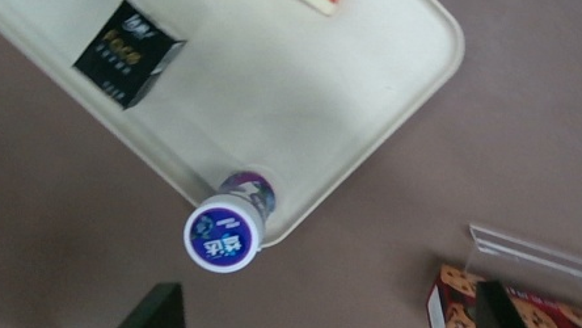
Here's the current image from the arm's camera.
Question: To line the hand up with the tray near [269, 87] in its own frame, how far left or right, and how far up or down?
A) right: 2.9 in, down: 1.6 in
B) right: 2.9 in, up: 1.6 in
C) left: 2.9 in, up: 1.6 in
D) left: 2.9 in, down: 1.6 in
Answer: C)

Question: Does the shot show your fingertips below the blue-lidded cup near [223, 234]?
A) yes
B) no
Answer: A)

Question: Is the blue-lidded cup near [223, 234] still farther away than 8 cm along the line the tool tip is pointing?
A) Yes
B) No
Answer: A)

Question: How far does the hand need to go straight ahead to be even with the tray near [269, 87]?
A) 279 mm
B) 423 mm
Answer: A)

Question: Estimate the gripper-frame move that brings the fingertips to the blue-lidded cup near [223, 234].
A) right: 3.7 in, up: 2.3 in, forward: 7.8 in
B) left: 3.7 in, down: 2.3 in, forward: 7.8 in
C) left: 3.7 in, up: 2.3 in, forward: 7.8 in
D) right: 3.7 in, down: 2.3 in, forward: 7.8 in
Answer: B)

